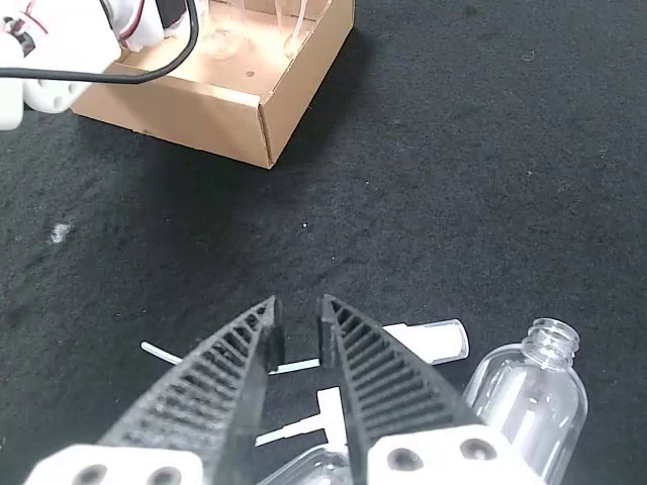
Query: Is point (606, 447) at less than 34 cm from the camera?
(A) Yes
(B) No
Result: A
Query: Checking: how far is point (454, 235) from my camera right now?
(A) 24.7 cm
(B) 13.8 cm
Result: A
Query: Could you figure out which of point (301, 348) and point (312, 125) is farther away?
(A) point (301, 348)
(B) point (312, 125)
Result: B
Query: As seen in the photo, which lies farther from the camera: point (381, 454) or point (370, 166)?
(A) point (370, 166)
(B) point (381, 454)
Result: A
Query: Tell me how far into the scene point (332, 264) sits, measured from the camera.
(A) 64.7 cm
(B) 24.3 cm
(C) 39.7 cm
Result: B
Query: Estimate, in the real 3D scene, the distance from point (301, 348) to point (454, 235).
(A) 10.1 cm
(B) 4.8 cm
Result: A
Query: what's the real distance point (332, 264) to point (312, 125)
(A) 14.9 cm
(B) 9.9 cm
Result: B
